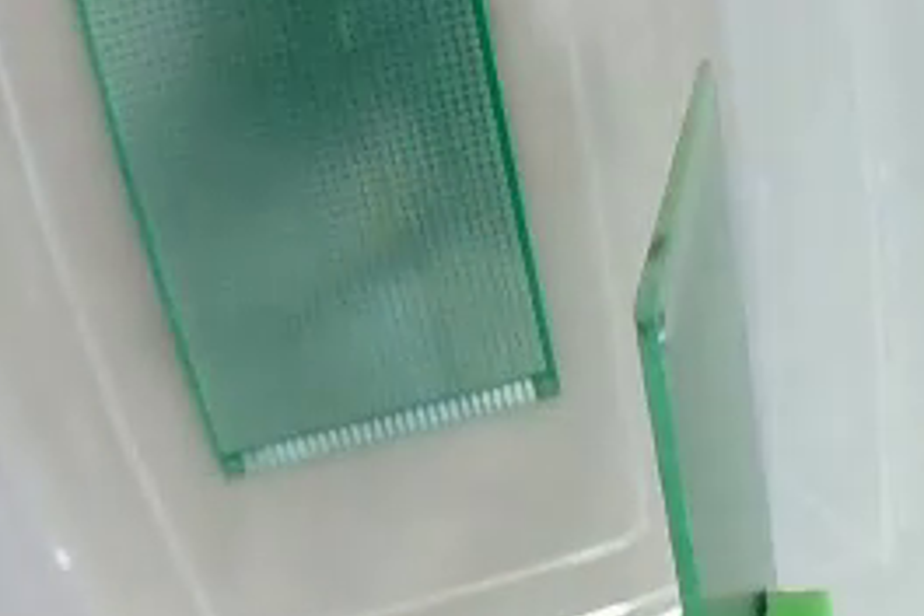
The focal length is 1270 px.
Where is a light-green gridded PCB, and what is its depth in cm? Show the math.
Position in the image: (292, 57)
Endpoints: (138, 220), (504, 127)
Apparent size = √((504 − 138)² + (220 − 127)²) = 378 px
Actual size ≈ 8.1 cm
Distance from the camera = focal length × actual size ÷ apparent size = 1270 × 8.1 ÷ 378 = 27.2 cm
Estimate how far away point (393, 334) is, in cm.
28.0
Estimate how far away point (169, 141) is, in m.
0.25
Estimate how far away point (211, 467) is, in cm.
28.1
